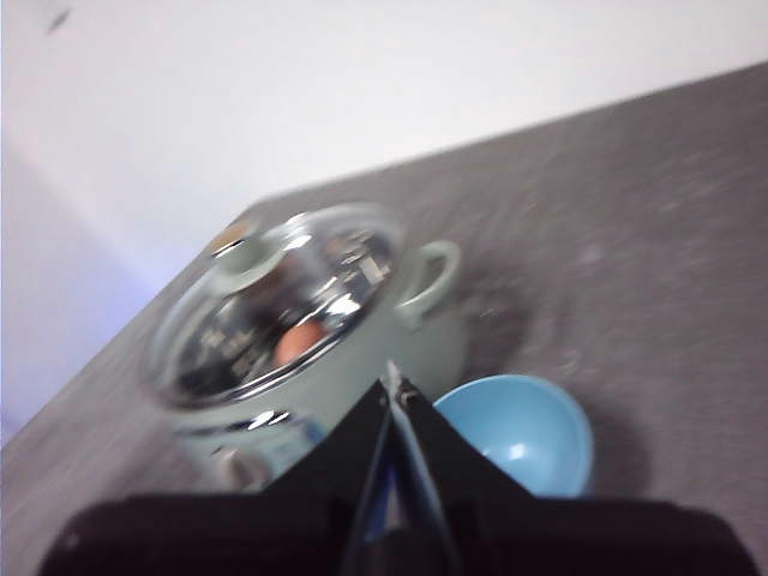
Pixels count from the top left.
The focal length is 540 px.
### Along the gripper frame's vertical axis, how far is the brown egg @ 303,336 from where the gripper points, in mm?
135 millimetres down

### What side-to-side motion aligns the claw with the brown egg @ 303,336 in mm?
77 millimetres left

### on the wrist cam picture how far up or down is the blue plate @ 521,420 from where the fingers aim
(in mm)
143 millimetres down

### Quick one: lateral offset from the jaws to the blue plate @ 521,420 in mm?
86 millimetres right

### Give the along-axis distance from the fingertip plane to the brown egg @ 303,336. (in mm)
301 millimetres

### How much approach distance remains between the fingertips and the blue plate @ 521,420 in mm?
191 millimetres

